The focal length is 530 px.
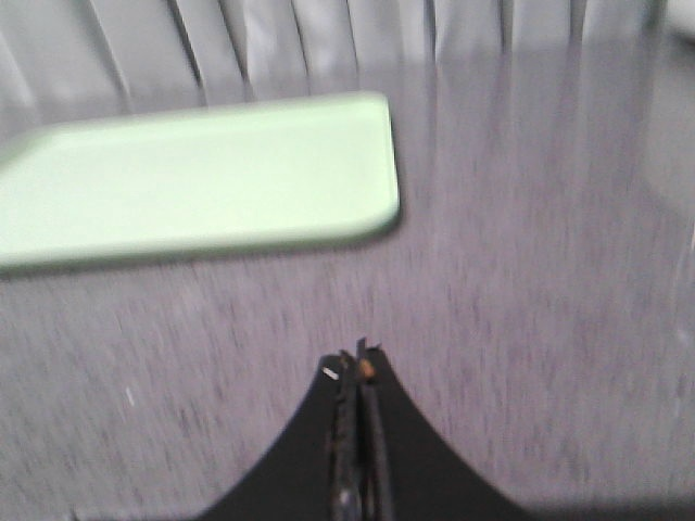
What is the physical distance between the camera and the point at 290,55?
72.7cm

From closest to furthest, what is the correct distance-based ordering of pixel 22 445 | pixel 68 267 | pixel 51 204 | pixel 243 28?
pixel 22 445 < pixel 68 267 < pixel 51 204 < pixel 243 28

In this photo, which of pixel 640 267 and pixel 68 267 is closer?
pixel 640 267

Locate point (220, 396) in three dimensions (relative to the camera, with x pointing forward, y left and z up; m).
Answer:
(0.230, 0.053, -0.064)

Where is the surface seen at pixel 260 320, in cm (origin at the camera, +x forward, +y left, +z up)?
(27.4, 4.3, -3.7)

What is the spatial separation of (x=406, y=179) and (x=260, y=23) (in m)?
0.42

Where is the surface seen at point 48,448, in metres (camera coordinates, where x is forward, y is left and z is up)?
(0.217, 0.119, -0.081)

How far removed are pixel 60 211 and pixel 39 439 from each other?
0.24 meters

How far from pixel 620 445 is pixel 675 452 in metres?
0.02

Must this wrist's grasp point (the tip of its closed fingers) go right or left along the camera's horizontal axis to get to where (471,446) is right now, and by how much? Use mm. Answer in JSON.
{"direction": "right", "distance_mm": 43}

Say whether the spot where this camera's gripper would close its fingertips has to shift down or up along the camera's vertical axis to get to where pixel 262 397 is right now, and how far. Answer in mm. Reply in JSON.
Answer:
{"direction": "down", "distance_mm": 32}

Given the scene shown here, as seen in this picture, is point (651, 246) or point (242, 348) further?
point (651, 246)

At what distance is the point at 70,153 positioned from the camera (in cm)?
53.4

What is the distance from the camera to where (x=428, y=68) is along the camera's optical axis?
2.221 ft

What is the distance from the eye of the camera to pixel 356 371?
0.335 feet

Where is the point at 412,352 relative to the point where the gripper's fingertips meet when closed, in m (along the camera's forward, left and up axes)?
(0.125, -0.028, -0.015)

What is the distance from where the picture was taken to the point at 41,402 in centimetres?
24.1

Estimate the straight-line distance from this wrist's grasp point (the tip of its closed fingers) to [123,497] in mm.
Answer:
127

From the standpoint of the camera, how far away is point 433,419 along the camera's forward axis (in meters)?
0.21

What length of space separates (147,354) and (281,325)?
0.07 metres

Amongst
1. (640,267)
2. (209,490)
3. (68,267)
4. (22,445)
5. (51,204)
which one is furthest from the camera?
(51,204)

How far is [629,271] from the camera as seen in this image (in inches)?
10.71

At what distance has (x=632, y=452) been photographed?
0.19 meters

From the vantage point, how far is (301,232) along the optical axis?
1.073 feet

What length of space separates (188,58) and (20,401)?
59.5 centimetres

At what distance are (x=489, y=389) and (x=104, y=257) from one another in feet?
0.80

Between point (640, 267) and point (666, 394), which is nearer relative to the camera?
point (666, 394)
